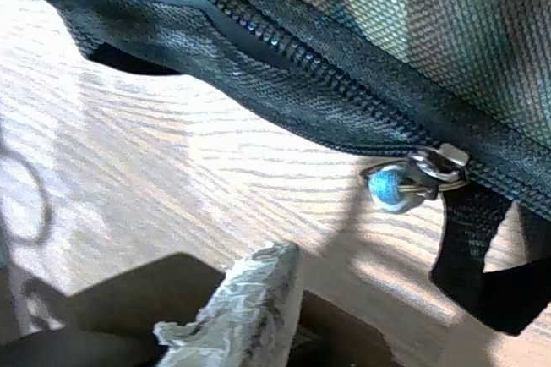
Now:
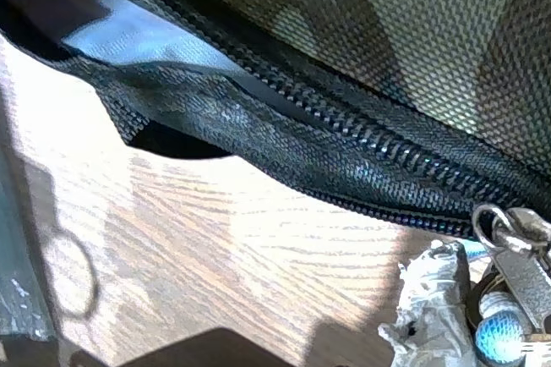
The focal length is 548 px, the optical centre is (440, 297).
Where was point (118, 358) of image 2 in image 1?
[74, 285]
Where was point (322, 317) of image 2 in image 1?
[282, 242]
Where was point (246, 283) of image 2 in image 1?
[205, 207]
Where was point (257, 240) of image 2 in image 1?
[215, 163]
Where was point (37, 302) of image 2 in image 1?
out of view
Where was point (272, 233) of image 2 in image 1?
[231, 156]
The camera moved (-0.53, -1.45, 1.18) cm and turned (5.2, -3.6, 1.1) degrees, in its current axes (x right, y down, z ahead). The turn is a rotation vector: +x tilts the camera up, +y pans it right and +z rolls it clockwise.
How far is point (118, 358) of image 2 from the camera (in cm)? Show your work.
Same point in image 1: (74, 285)
Lens distortion: small
Corrected for the turn = (74, 285) rotated by (-5.2, 3.6, -1.1) degrees = (121, 341)
Shift in y = 341 - 358 = -17 px
Pixels from centre = 341 - 297 = 44 px
Depth = (focal length × move down - pixels from centre × move ahead) / shift = (548 × (-1.45) - 44 × 1.18) / (-17) = (-794.6 - 51.92) / (-17) = -846.52 / (-17) = 49.8 cm
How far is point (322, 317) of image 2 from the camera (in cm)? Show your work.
Same point in image 1: (282, 242)
Lens distortion: small
Corrected for the turn = (282, 242) rotated by (-5.2, 3.6, -1.1) degrees = (319, 295)
Shift in y = 295 - 317 = -22 px
Pixels from centre = 295 - 297 = -2 px
Depth = (focal length × move down - pixels from centre × move ahead) / shift = (548 × (-1.45) - (-2) × 1.18) / (-22) = (-794.6 - (-2.36)) / (-22) = -792.24 / (-22) = 36.0 cm
